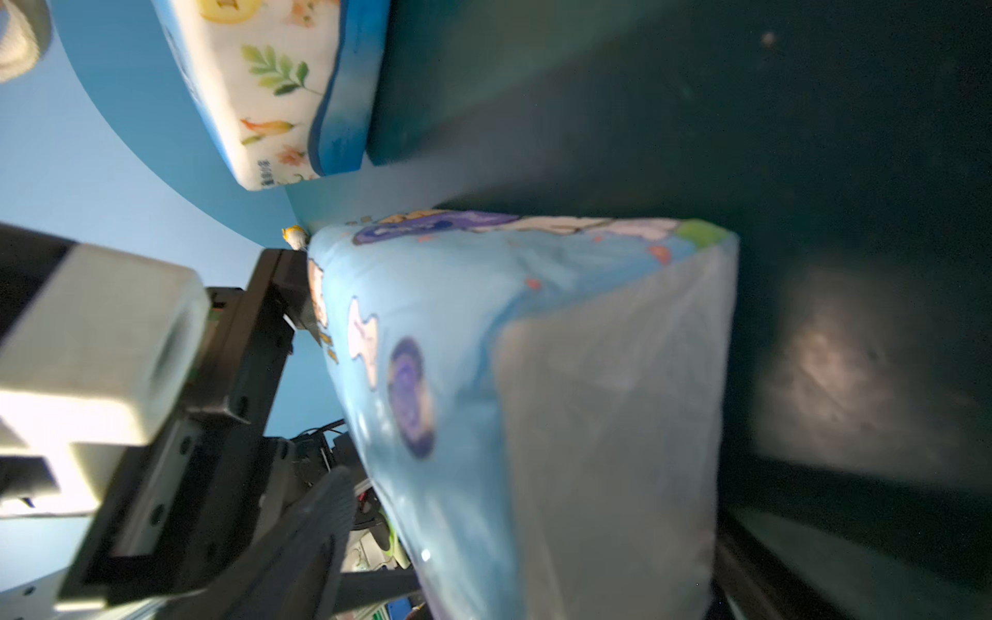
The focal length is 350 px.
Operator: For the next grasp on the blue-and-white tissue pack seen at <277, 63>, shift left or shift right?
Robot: That's left.
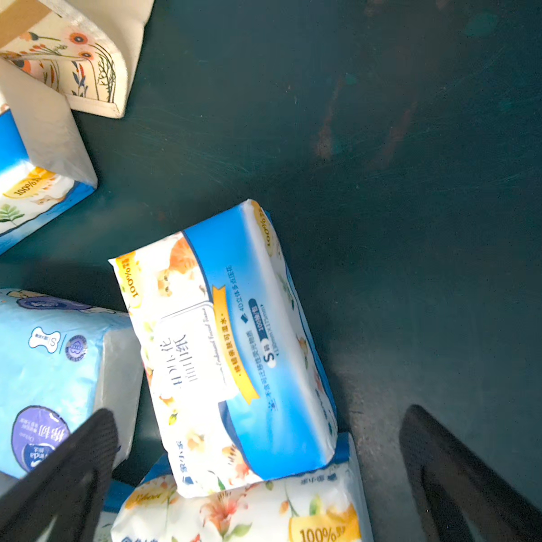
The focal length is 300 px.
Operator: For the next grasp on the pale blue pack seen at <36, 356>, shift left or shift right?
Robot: That's left.
